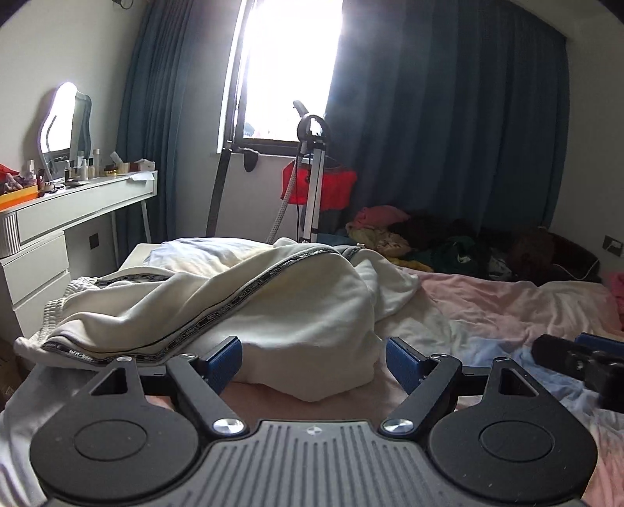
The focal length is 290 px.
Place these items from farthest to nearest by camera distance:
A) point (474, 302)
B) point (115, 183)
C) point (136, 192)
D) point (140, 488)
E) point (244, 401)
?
point (136, 192) > point (115, 183) > point (474, 302) > point (244, 401) > point (140, 488)

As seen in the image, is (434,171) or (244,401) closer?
(244,401)

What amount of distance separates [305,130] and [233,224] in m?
0.94

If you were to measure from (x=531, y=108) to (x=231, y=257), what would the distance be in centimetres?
208.1

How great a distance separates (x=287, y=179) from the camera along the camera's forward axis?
1.40 meters

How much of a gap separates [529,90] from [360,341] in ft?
6.93

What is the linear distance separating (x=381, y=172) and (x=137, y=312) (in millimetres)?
1553

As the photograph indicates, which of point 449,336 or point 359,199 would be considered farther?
point 359,199

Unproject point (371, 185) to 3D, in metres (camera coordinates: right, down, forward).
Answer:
(0.334, -0.499, 1.626)

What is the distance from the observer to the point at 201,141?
5.416ft

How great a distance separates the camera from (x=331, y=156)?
1570mm

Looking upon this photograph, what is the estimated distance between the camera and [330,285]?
0.43m

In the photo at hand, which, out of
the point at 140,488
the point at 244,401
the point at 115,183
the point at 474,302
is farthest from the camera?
the point at 115,183

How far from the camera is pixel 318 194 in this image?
1253 millimetres

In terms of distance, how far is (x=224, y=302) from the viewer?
1.299 feet

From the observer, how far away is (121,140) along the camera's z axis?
59.01 inches

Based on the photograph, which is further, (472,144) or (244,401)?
(472,144)

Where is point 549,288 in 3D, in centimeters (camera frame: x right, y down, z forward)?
(79.2, 5.6, 74.4)

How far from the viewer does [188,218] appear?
1824 millimetres

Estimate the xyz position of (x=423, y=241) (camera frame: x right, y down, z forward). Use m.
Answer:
(0.542, -0.148, 1.373)

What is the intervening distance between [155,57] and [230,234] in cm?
137.2

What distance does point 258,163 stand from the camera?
1.68 meters

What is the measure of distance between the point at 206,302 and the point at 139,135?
1.75 metres
